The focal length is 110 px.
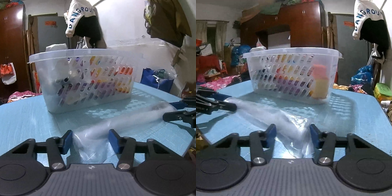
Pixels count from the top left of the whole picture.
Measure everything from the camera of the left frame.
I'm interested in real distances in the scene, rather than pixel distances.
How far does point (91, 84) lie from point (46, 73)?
98 mm

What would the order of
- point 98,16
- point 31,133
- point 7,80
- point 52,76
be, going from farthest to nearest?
point 7,80 → point 98,16 → point 52,76 → point 31,133

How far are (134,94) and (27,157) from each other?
33.6 cm

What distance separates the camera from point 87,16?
3.983 feet

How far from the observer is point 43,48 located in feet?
7.25

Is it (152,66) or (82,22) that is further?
(82,22)

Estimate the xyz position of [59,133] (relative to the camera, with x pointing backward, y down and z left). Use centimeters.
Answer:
(-17.3, 5.8, 6.5)

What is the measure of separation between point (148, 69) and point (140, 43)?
0.827ft

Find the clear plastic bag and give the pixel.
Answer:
(121, 120)

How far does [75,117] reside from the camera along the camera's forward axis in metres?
0.22

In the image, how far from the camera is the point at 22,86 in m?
1.96

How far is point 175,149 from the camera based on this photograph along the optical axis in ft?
0.42

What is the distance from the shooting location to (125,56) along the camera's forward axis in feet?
0.79

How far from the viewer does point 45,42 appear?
219.3 centimetres

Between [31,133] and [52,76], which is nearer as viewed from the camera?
[31,133]

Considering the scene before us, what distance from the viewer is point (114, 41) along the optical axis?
3.814 ft

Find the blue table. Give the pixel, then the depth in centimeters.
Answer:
(15, 120), 20.0 centimeters

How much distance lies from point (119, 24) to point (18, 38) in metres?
1.96

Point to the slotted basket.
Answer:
(84, 78)

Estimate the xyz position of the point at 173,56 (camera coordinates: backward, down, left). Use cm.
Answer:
(-63.9, -31.4, -55.4)
